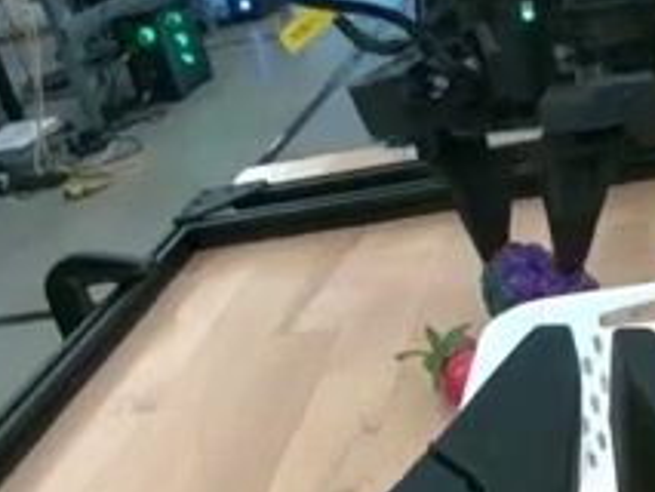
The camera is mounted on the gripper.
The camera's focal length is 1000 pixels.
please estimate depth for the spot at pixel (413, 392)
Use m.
Around 0.51 m
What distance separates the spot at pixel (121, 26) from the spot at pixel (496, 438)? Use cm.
Around 457 cm
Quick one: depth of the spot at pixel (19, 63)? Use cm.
Around 431 cm
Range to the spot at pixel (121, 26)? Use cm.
Around 446 cm
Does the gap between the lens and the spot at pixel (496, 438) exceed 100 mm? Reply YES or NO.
NO
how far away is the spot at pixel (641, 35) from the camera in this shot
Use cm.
Around 46 cm
